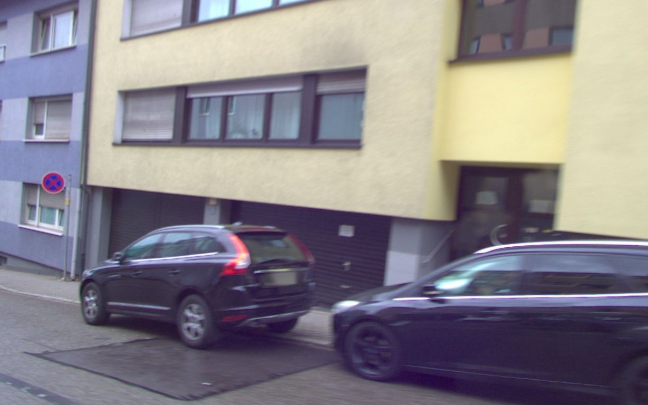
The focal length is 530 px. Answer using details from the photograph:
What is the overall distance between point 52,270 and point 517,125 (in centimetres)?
1451

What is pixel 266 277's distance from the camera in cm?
689

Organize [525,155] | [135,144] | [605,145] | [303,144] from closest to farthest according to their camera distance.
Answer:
1. [605,145]
2. [525,155]
3. [303,144]
4. [135,144]

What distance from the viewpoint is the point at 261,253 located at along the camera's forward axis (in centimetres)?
698

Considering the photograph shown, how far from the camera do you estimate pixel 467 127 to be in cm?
855

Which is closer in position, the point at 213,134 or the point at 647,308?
the point at 647,308

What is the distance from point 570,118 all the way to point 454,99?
1834 mm

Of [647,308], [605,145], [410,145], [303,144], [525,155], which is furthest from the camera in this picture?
[303,144]

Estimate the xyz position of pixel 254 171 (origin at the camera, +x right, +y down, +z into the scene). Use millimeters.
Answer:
(-1453, -623, 10945)

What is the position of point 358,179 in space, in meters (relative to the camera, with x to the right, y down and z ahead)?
(0.62, -0.40, 9.36)

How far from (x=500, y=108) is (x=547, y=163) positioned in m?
1.32

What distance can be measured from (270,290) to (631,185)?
4856mm

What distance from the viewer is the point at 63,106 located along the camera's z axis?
16632mm

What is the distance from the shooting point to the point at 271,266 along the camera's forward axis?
7.04 metres

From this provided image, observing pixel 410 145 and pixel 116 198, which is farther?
pixel 116 198

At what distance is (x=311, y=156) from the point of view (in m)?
10.0

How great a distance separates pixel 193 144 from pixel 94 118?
451cm

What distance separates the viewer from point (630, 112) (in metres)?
6.84

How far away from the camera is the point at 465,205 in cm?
965

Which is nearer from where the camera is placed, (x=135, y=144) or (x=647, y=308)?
(x=647, y=308)

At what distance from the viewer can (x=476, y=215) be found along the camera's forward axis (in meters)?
9.63

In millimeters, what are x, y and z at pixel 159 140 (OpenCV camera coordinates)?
(-4181, -1542, 13379)

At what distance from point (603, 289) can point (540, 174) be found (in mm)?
4848
